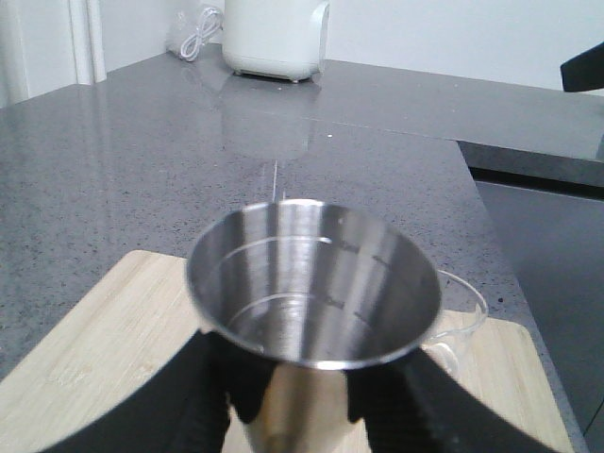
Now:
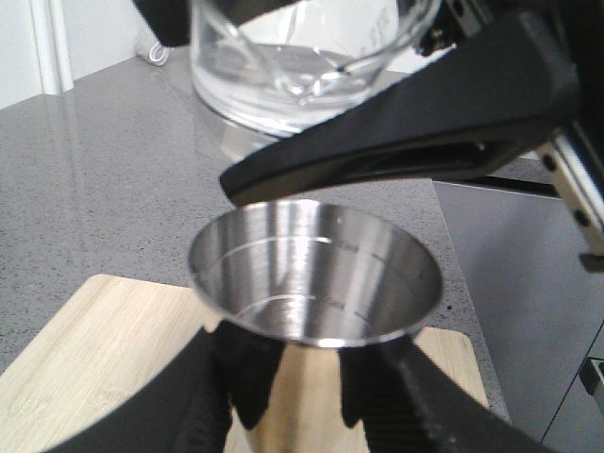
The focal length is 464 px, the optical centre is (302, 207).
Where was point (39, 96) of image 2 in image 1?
[72, 86]
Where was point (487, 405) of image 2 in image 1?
[551, 399]
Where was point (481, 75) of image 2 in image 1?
out of view
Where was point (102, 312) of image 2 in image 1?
[141, 286]
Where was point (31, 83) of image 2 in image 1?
[66, 74]
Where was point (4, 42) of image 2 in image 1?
[41, 30]
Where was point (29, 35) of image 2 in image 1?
[65, 24]
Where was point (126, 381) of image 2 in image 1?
[169, 355]
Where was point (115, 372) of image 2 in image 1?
[157, 345]
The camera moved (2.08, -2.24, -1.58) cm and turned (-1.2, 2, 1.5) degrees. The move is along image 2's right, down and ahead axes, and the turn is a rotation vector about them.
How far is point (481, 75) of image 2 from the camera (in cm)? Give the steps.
Same point in image 1: out of view, so can't triangulate
Depth by eye ≈ 8.8 cm
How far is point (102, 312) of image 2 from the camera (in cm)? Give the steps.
Same point in image 1: (141, 286)
Lens distortion: small
Corrected for the turn = (141, 286) rotated by (1.2, -2, -1.5) degrees = (125, 281)
Shift in y = 281 − 312 = -31 px
Pixels from centre = 281 − 207 = 74 px
Depth = (focal length × move down − pixels from centre × move ahead) ÷ shift = (464 × (-2.24) − 74 × (-1.58)) ÷ (-31) = (-1039.36 − (-116.92)) ÷ (-31) = -922.44 ÷ (-31) = 29.8 cm
